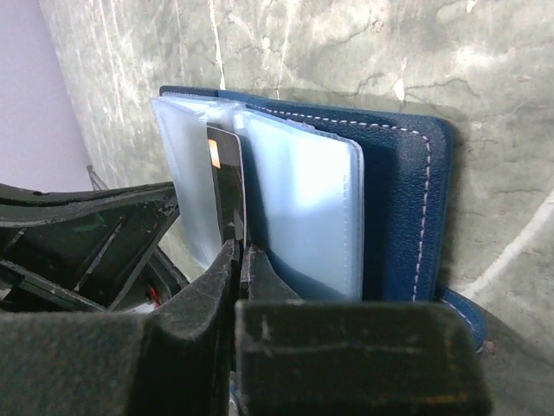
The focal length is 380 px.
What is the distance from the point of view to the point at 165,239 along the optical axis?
1.048ft

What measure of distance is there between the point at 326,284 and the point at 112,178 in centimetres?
41.0

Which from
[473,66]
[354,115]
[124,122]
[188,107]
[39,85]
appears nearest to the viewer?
[473,66]

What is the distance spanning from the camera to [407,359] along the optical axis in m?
0.032

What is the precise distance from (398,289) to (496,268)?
0.025 m

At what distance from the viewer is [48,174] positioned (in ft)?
1.895

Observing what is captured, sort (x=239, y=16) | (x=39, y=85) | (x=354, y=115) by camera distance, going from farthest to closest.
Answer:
(x=39, y=85)
(x=239, y=16)
(x=354, y=115)

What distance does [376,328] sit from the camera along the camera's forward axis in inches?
1.33

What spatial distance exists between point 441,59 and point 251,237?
93 millimetres

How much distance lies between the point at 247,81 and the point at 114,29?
0.168 m

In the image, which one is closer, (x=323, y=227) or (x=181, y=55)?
(x=323, y=227)

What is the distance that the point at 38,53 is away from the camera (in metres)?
0.524

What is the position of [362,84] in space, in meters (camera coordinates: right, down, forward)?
(0.021, -0.030, 0.092)

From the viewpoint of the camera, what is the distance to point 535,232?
2.79 inches

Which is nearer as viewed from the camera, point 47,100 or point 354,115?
point 354,115

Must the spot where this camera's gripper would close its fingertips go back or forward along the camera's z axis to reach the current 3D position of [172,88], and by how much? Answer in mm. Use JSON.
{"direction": "forward", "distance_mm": 41}

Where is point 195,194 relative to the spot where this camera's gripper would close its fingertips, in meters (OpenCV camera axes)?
(-0.027, -0.024, 0.028)

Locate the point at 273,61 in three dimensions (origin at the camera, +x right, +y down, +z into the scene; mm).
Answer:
(-1, -46, 118)

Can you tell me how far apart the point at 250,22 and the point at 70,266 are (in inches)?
6.28

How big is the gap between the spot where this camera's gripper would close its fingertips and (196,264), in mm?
133

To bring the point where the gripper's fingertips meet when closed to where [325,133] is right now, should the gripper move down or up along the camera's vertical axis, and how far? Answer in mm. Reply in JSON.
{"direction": "up", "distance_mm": 37}

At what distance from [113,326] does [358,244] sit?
0.246 ft

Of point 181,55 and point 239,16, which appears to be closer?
point 239,16

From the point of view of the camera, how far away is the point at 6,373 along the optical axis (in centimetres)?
3.0

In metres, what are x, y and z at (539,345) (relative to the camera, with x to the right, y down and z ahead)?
(0.053, 0.028, 0.077)

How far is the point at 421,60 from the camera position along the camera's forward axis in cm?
7.8

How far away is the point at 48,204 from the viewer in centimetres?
19.7
